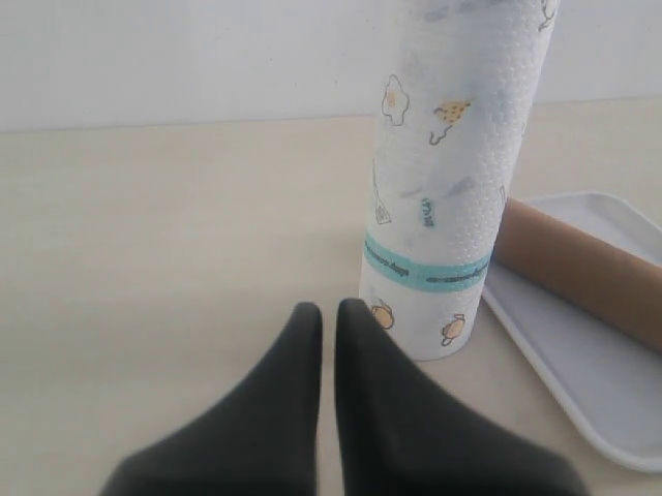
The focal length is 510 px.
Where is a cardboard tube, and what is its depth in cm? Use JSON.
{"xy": [601, 278], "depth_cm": 35.0}
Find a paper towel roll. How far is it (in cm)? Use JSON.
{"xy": [458, 90], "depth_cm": 24.1}
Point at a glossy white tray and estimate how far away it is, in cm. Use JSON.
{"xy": [601, 374], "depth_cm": 33.0}
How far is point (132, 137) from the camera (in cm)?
61.8
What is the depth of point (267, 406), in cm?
7.1
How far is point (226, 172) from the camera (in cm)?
55.3
